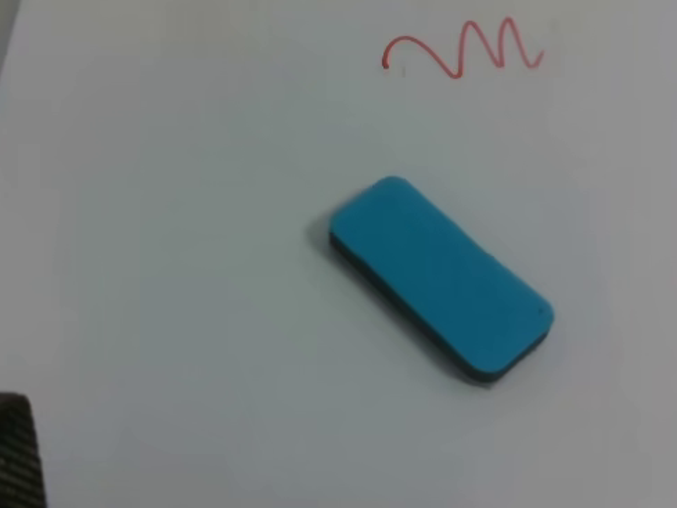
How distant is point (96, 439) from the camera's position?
1.110 ft

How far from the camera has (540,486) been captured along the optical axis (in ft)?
1.118

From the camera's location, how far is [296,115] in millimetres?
452

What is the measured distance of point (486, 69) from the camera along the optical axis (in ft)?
1.544

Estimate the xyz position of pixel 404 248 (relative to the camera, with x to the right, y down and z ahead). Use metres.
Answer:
(0.031, -0.003, 0.390)

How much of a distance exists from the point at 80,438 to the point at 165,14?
260mm

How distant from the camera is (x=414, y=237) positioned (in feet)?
1.294

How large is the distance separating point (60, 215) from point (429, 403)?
0.198 metres

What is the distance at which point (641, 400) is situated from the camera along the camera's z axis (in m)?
0.367

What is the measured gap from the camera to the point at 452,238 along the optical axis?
39.5cm

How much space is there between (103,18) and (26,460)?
410 mm

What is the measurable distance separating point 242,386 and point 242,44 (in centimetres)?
21.2

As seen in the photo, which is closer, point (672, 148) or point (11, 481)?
point (11, 481)

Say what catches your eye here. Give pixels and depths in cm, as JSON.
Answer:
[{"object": "teal eraser", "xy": [442, 277], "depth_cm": 38.1}, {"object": "red notes", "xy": [461, 50], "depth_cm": 47.7}]

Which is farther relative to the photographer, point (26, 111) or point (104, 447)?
point (26, 111)

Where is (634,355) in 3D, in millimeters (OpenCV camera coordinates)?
(133, 45, 381)

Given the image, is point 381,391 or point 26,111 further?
point 26,111

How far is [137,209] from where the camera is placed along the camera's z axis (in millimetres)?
411
